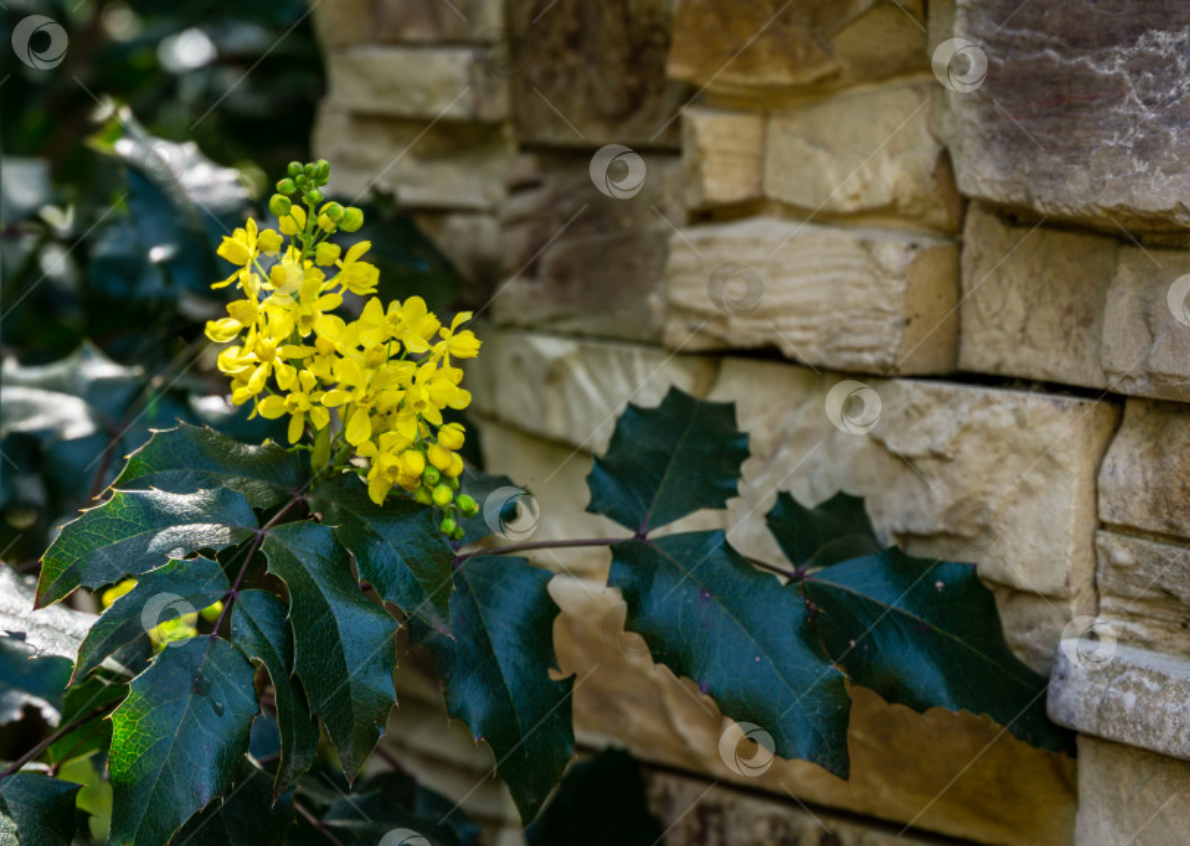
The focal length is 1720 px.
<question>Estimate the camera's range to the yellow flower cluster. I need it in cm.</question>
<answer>38.1 cm</answer>
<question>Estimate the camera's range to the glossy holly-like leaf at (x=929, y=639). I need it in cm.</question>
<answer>42.0 cm</answer>
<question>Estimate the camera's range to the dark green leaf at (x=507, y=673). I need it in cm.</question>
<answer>39.9 cm</answer>
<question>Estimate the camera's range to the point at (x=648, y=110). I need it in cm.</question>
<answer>51.7 cm</answer>
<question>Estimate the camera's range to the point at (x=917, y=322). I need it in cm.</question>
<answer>45.6 cm</answer>
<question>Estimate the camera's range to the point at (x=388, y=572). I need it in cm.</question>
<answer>37.8 cm</answer>
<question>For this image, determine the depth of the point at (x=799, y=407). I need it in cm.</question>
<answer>48.6 cm</answer>
